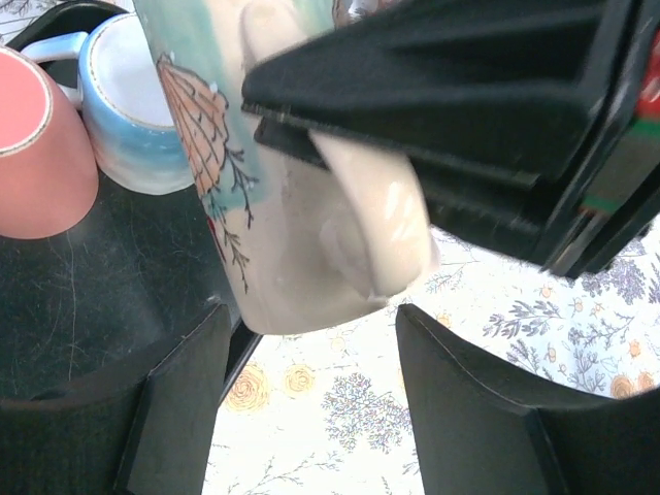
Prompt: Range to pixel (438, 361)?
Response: Approximately 98 millimeters

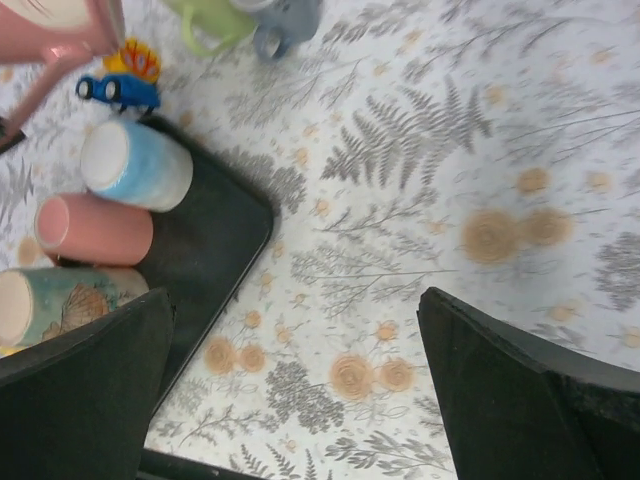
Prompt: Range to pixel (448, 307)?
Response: Approximately 123 millimeters

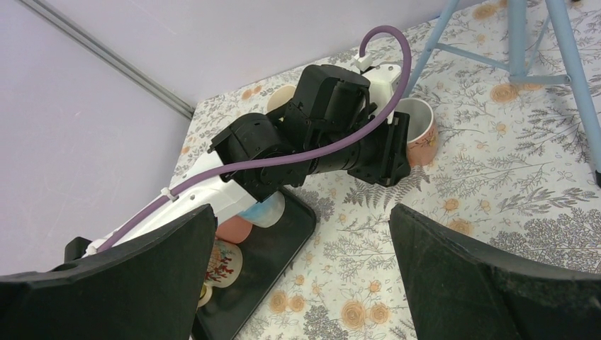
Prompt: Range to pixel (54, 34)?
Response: Approximately 757 millimeters

